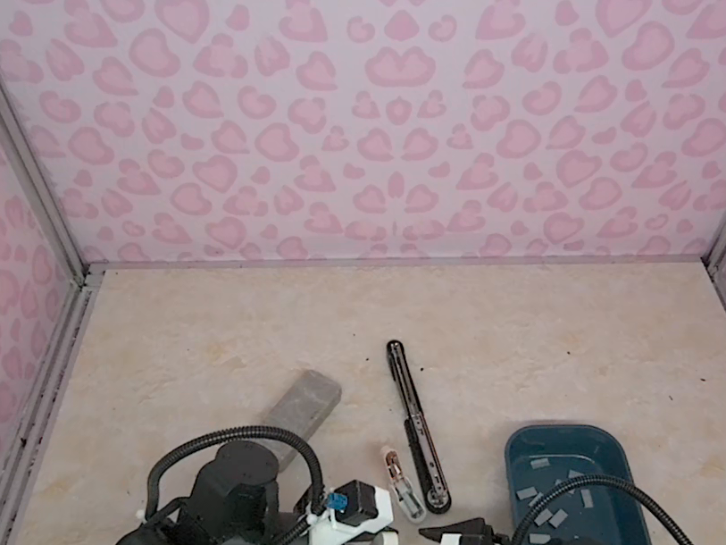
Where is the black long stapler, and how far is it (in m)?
(428, 460), 0.948 m
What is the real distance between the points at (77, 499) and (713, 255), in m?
1.162
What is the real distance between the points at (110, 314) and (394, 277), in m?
0.510
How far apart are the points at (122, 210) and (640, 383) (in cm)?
92.4
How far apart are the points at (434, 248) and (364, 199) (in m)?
0.172
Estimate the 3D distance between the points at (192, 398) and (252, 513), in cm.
50.8
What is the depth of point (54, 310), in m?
1.217
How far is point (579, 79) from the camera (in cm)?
100.0
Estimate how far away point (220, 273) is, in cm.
123.2
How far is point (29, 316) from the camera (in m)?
1.121
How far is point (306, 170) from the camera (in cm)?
112.0
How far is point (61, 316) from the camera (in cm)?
122.2
